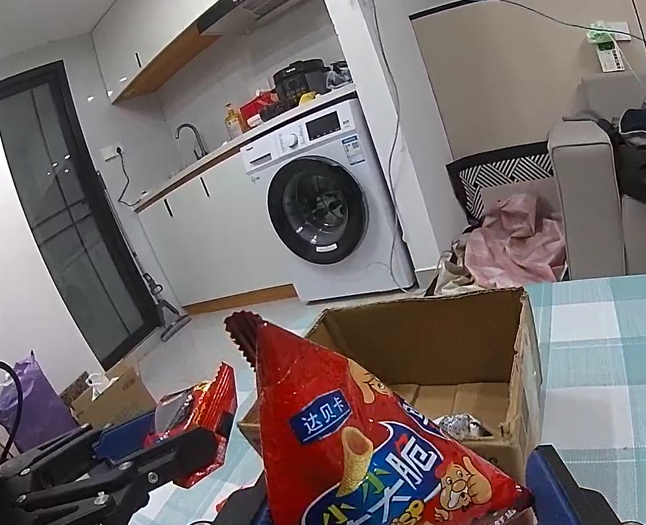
Operator: Where in the image can you see a red triangular crisp bag?
Robot: (371, 476)
